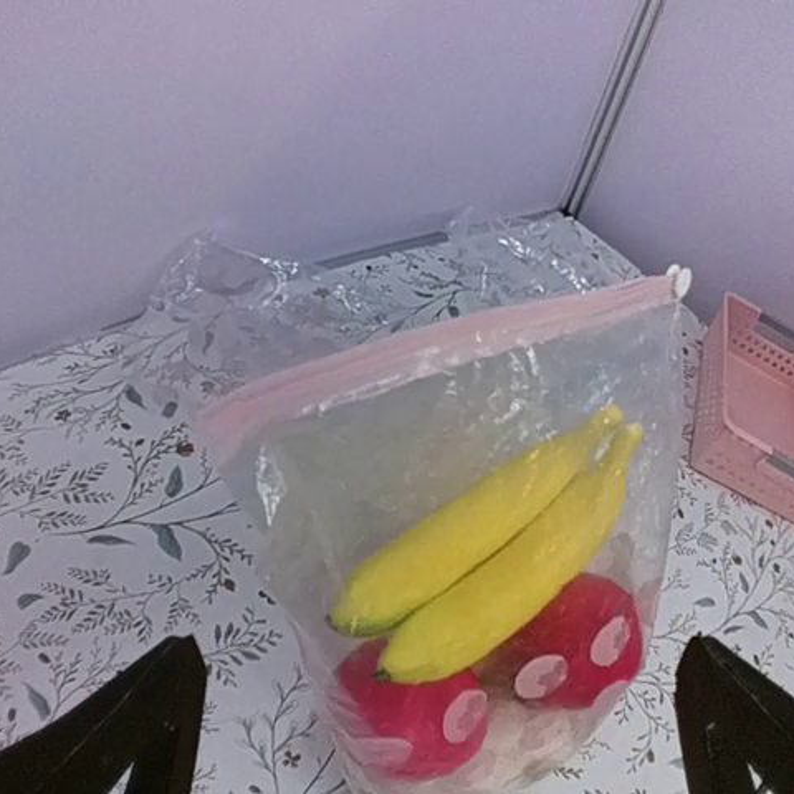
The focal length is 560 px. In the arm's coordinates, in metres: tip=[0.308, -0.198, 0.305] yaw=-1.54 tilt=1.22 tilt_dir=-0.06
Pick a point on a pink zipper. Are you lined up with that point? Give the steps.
Pink zipper: pixel (518, 323)
Spot straight below the gripper: (329, 777)
Offset right in the image ≈ 0.044 m
Offset up in the image ≈ 0.155 m
Image right, in the arm's axes = (cos(yaw), sin(yaw)) = (cos(-1.54), sin(-1.54)) = (0.031, -1.000)
Image up, in the arm's axes = (-sin(yaw), cos(yaw)) = (1.000, 0.031)
Move = offset right · image right + offset up · image up = 0.044 · (0.031, -1.000) + 0.155 · (1.000, 0.031) = (0.156, -0.039) m
Target = tip + move = (0.308, -0.198) + (0.156, -0.039) = (0.464, -0.237) m
Length of the move = √(0.156² + (-0.039)²) = 0.161 m
Lined up (within 0.02 m)? 0.161 ≥ 0.02, so no
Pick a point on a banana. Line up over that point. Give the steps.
Banana: pixel (463, 624)
Spot straight below the gripper: (329, 777)
Offset right in the image ≈ 0.040 m
Offset up in the image ≈ 0.055 m
Image right, in the arm's axes = (cos(yaw), sin(yaw)) = (cos(-1.54), sin(-1.54)) = (0.031, -1.000)
Image up, in the arm's axes = (-sin(yaw), cos(yaw)) = (1.000, 0.031)
Move = offset right · image right + offset up · image up = 0.040 · (0.031, -1.000) + 0.055 · (1.000, 0.031) = (0.056, -0.038) m
Target = tip + move = (0.308, -0.198) + (0.056, -0.038) = (0.364, -0.236) m
Length of the move = √(0.056² + (-0.038)²) = 0.068 m
Lined up to begin with (within 0.02 m)? 0.068 ≥ 0.02, so no
